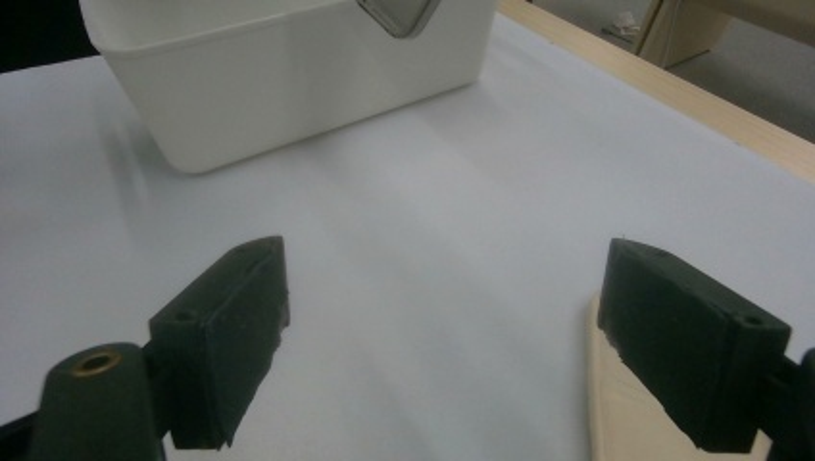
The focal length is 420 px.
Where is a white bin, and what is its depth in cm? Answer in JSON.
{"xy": [246, 73], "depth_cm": 24.9}
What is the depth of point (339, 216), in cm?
26.5
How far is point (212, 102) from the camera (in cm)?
25.1
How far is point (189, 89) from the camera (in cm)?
23.8
